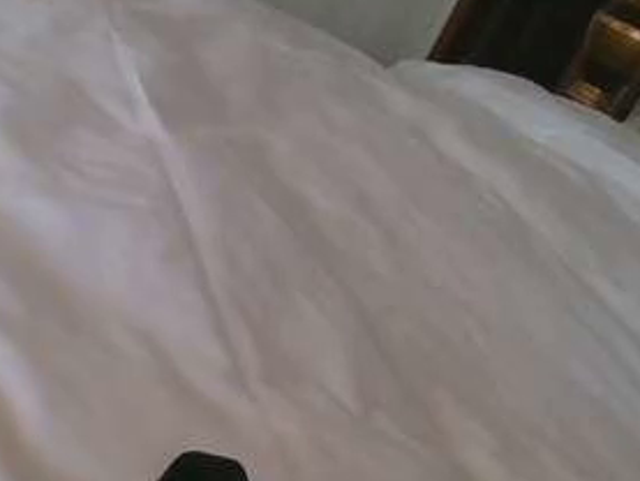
Next: the point at (61, 313) or the point at (456, 447), which is closer to the camera?
=> the point at (61, 313)
Need to know the nearer one: the point at (488, 58) or the point at (250, 290).
=> the point at (250, 290)
Checking: how far is the point at (539, 68) from my camera right now (mm)?
=> 3827mm
